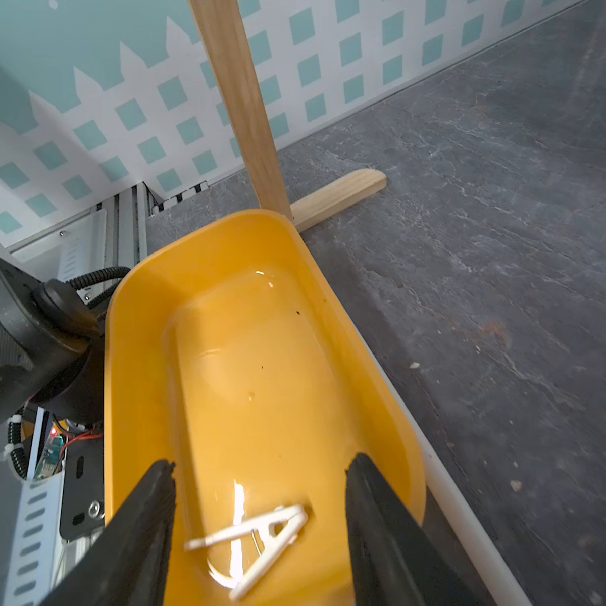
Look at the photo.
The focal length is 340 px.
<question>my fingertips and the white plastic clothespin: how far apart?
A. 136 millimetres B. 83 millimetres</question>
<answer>A</answer>
